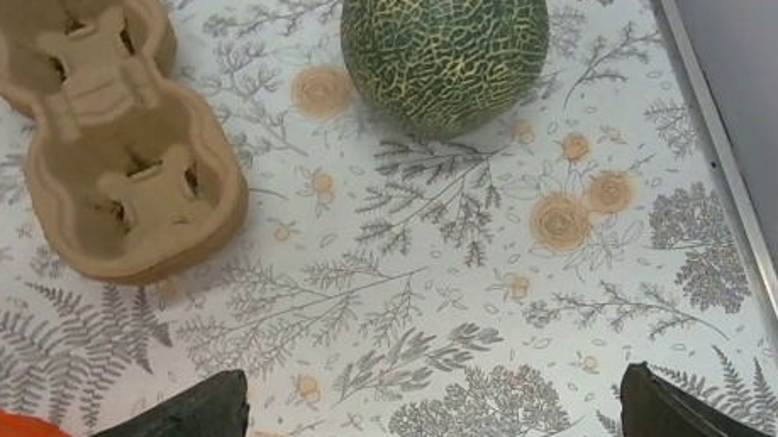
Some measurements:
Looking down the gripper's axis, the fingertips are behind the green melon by 24.5 centimeters.
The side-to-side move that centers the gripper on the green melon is 0.3 centimeters right.
